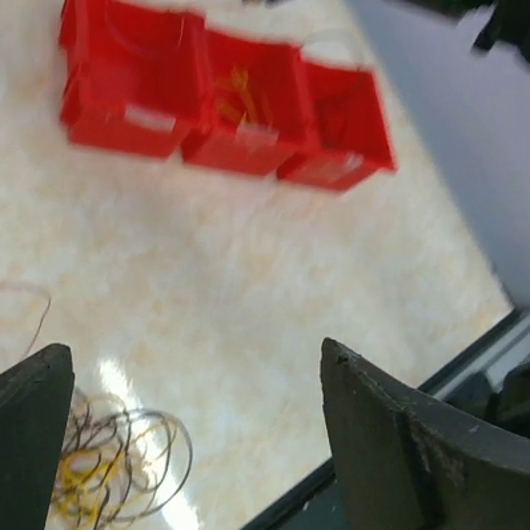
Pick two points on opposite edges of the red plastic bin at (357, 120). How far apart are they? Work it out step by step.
Physical span ≈ 15.2 cm
Opposite edges: (333, 189), (358, 69)
Span in the image = √((358 − 333)² + (189 − 69)²) = 123 px
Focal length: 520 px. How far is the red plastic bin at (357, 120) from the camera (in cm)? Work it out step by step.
Distance from the camera = focal length × physical span / span in the image = 520 × 15.2 / 123 = 64.3 cm
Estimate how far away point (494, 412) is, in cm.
53.0
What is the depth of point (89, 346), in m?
0.442
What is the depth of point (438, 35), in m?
0.755
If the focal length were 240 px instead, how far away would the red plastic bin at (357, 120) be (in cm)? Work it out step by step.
Distance from the camera = focal length × physical span / span in the image = 240 × 15.2 / 123 = 29.7 cm
